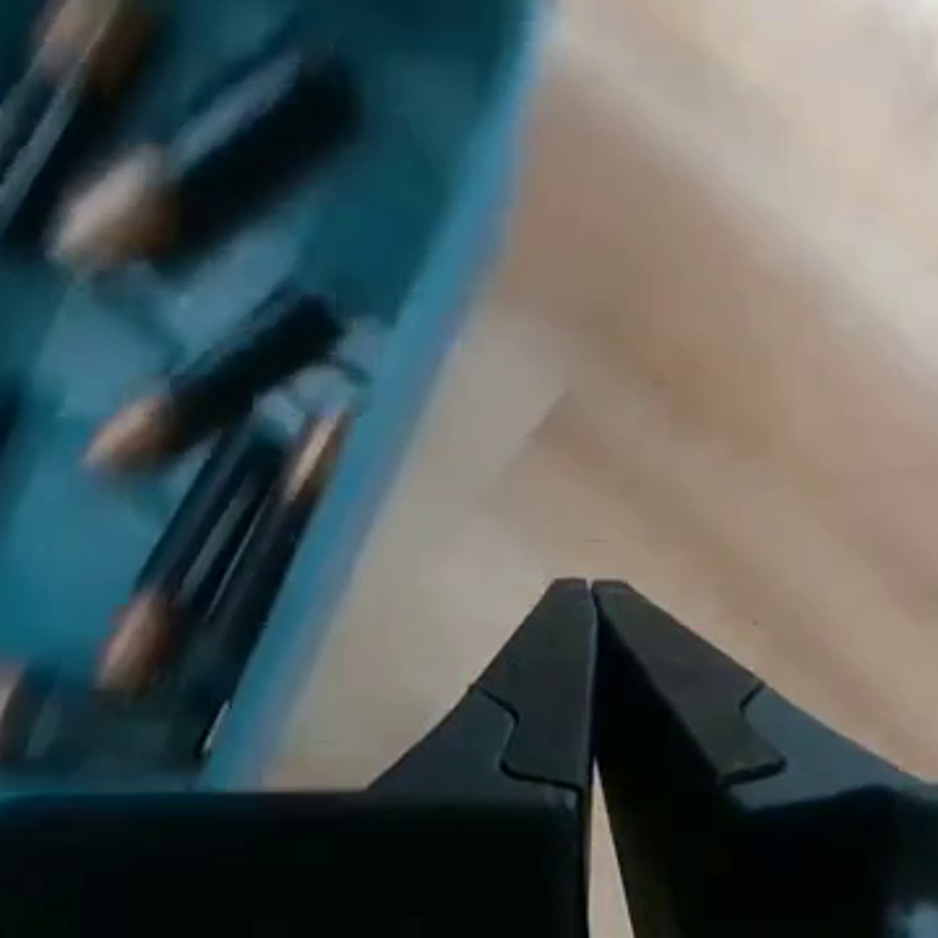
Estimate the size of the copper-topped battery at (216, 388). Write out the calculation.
Physical size ≈ 4.6 cm
Edge pixels: (110, 469), (326, 305)
Apparent size = √((326 - 110)² + (469 - 305)²) = 271 px
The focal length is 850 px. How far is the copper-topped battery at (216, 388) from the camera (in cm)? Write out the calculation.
Distance = focal length × physical size / apparent size = 850 × 4.6 / 271 = 14.4 cm
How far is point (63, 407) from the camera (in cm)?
14.6
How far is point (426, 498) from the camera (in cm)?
13.9
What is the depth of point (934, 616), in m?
0.132
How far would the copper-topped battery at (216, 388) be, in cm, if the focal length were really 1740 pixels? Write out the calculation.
Distance = focal length × physical size / apparent size = 1740 × 4.6 / 271 = 29.5 cm
